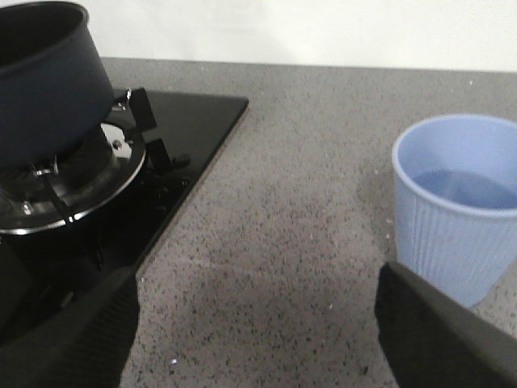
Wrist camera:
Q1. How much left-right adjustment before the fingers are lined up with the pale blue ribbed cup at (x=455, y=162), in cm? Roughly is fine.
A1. Right 12 cm.

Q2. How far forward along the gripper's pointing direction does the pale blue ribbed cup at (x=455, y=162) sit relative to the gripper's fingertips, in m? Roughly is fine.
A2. 0.13 m.

